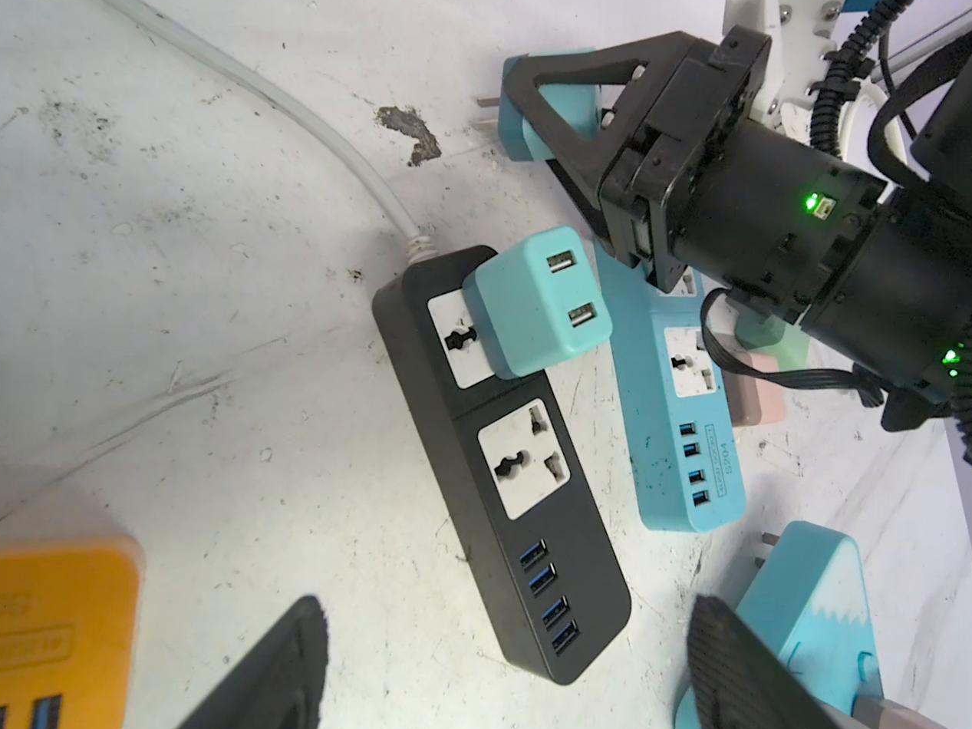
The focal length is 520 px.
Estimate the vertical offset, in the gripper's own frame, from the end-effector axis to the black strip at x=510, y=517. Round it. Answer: 6 centimeters down.
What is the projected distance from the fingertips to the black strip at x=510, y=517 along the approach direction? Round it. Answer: 8 centimeters.
